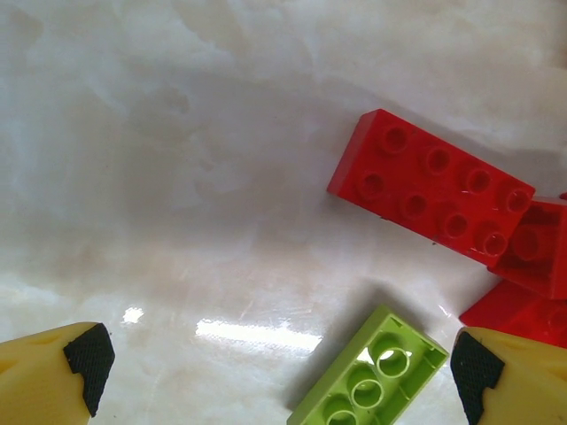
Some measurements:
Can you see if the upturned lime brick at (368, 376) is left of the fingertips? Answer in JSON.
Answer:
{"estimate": false}
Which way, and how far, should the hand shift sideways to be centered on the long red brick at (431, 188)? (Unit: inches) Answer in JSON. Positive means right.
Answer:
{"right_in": 2.0}
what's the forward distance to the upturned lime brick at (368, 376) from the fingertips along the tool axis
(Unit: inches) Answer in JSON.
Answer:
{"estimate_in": 1.0}
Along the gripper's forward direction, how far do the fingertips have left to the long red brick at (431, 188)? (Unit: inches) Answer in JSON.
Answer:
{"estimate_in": 1.5}
